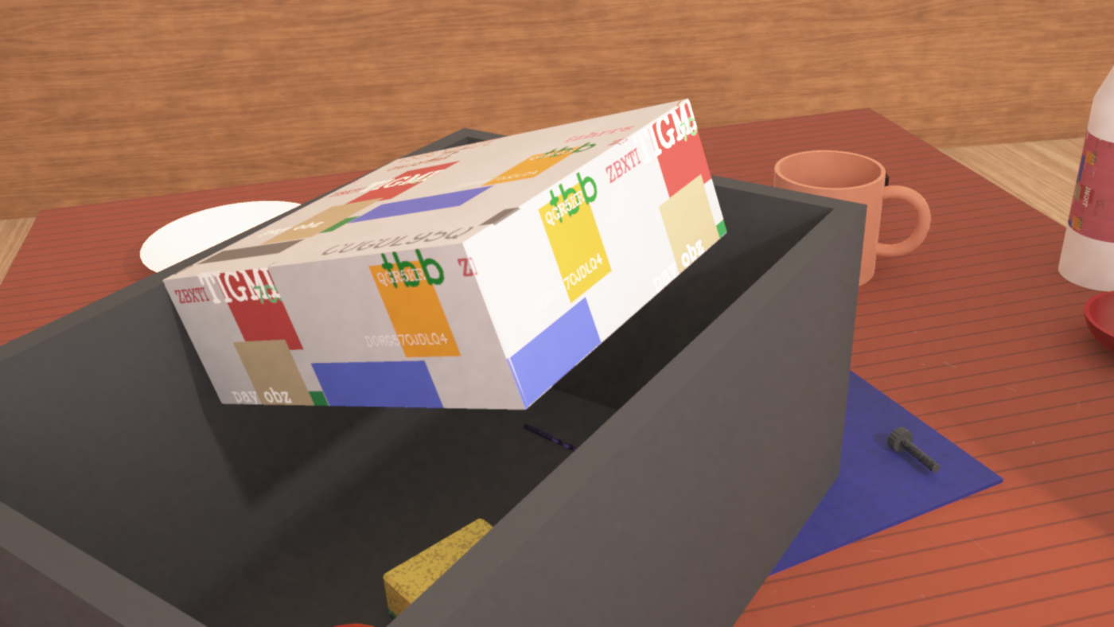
Can you tell how far the box near (457, 269) is from the camera?
(A) 36 centimeters
(B) 53 centimeters
(C) 25 centimeters
(D) 77 centimeters
A
depth of the bolt near (905, 442)
(A) 61 centimeters
(B) 126 centimeters
A
Give me the range from the camera to the spot at (177, 403).
(A) 99 centimeters
(B) 50 centimeters
B
What's the camera's distance to the spot at (1022, 139)?
(A) 186 centimeters
(B) 317 centimeters
B
